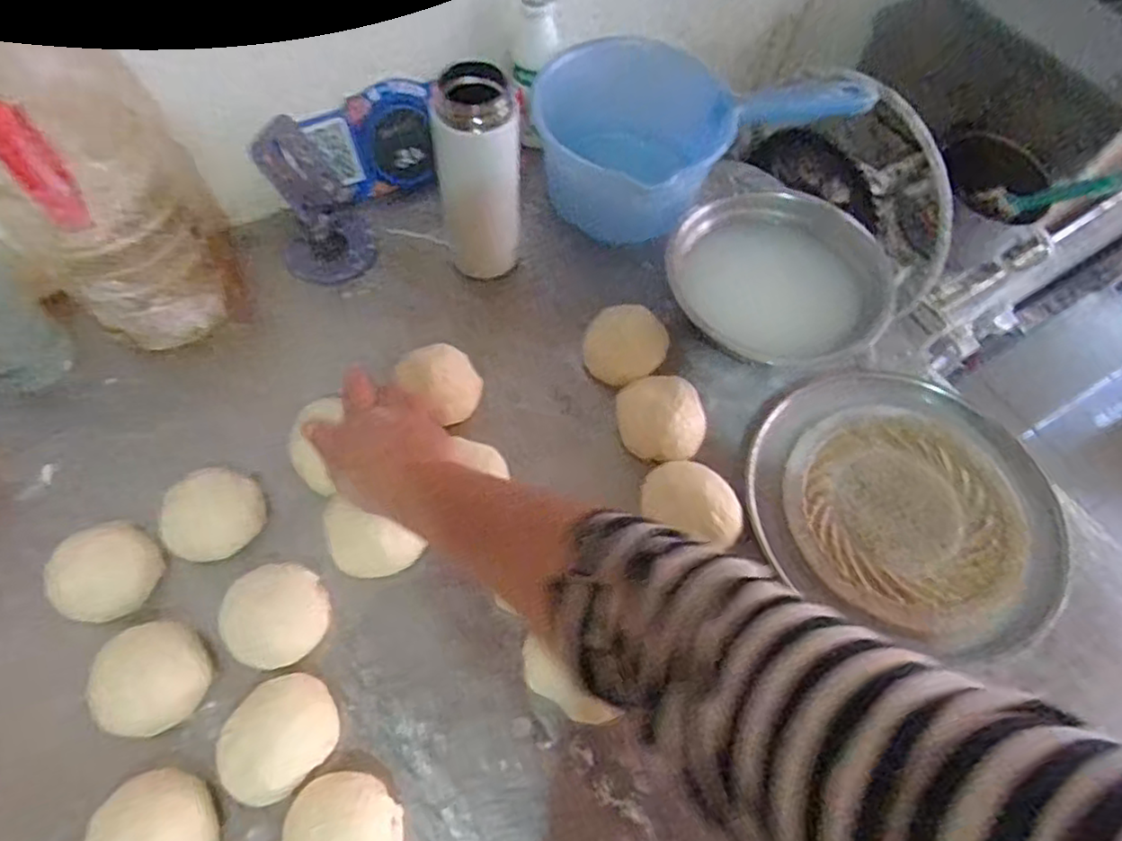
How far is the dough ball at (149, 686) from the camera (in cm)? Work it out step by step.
Opposite edges: (87, 679), (213, 679)
Actual span ≈ 8.1 cm
Span in the image = 213 − 87 = 126 px
Focal length ≈ 660 px
Distance from the camera = focal length × actual span ÷ span in the image = 660 × 8.1 ÷ 126 = 42.4 cm
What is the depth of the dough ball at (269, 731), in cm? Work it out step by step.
Opposite edges: (224, 790), (327, 686)
Actual span ≈ 9.1 cm
Span in the image = √((327 − 224)² + (790 − 686)²) = 146 px
Distance from the camera = focal length × actual span ÷ span in the image = 660 × 9.1 ÷ 146 = 41.1 cm
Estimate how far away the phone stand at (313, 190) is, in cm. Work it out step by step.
Opposite edges: (284, 115), (341, 284)
Actual span ≈ 15.9 cm
Span in the image = √((341 − 284)² + (284 − 115)²) = 178 px
Distance from the camera = focal length × actual span ÷ span in the image = 660 × 15.9 ÷ 178 = 59.0 cm
